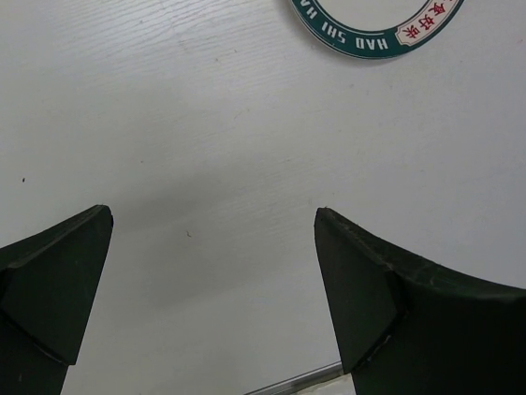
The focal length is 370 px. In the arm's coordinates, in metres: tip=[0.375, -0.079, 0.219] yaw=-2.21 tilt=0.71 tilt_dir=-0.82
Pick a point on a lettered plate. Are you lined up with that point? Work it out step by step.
Lettered plate: at (344, 39)
Going straight down, the gripper lands at: (188, 151)
Offset right in the image ≈ 0.139 m
Offset up in the image ≈ 0.100 m
Image right, in the arm's axes = (cos(yaw), sin(yaw)) = (cos(-2.21), sin(-2.21)) = (-0.597, -0.803)
Image up, in the arm's axes = (-sin(yaw), cos(yaw)) = (0.803, -0.597)
Move = offset right × image right + offset up × image up = 0.139 × (-0.597, -0.803) + 0.100 × (0.803, -0.597) = (-0.003, -0.171) m
Goal = tip + move = (0.375, -0.079) + (-0.003, -0.171) = (0.372, -0.250) m
Length of the move = √((-0.003)² + (-0.171)²) = 0.171 m
Lined up (within 0.02 m)? 0.171 ≥ 0.02, so no
